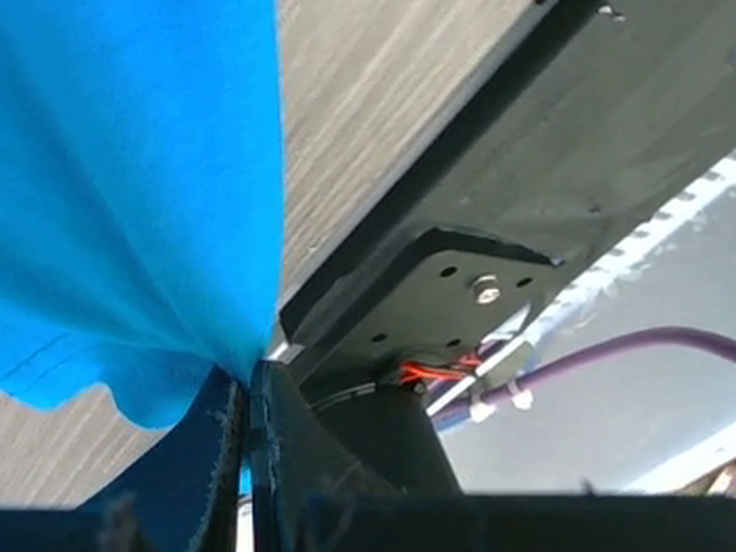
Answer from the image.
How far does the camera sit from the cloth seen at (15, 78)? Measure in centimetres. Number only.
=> 13.8
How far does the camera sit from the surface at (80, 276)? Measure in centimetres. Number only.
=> 16.8
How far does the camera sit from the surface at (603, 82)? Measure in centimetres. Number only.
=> 23.8
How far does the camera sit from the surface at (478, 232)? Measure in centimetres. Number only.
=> 28.4
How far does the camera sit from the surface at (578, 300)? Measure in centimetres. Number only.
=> 35.6
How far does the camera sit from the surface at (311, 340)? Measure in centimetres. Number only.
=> 30.7
